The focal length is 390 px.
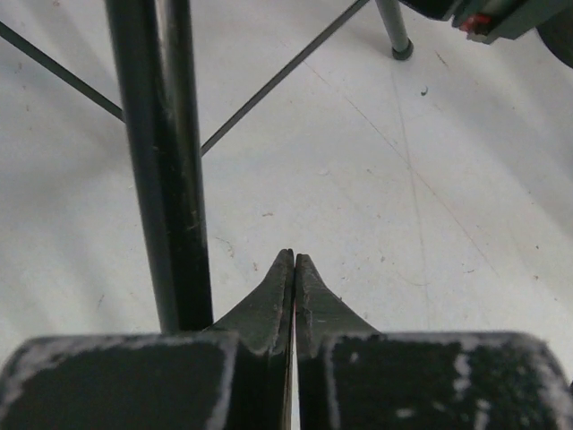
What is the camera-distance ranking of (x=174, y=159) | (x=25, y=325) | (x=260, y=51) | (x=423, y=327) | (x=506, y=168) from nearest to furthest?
(x=174, y=159), (x=25, y=325), (x=423, y=327), (x=260, y=51), (x=506, y=168)

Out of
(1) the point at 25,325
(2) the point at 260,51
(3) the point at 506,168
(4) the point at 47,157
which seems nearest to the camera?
(1) the point at 25,325

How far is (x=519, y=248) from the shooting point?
0.311m

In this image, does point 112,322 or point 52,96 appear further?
point 52,96

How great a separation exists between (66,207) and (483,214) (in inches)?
12.01

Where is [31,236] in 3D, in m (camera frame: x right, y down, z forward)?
(-0.148, 0.013, 0.227)

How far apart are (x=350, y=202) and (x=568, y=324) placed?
20.6cm

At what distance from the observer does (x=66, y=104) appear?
25.6 cm

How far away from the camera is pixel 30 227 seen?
229mm

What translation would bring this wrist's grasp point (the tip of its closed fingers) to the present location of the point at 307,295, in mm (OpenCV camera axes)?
(2, 2, -51)

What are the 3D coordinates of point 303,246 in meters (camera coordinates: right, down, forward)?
(0.012, 0.022, 0.265)

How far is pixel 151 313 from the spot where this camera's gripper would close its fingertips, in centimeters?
12.3

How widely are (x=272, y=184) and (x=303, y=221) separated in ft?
0.112

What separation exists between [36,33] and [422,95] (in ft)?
0.978

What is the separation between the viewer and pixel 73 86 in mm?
260

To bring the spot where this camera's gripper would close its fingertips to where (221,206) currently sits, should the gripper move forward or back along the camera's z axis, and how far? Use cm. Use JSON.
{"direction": "forward", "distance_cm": 11.1}

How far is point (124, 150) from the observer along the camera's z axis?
25.6 centimetres

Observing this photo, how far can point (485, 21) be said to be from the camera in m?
0.142

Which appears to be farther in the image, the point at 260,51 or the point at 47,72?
the point at 260,51

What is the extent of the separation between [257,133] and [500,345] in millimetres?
263

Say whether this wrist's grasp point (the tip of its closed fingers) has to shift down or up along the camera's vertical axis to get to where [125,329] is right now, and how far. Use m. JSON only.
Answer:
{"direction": "down", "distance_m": 0.048}

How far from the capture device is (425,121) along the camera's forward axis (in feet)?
1.069

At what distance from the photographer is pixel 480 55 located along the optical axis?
368 millimetres

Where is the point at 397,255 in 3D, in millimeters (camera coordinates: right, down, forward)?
(82, 30, 281)

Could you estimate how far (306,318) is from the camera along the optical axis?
8.3 cm

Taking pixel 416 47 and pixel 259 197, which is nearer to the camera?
pixel 259 197

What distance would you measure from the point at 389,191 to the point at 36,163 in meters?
0.241
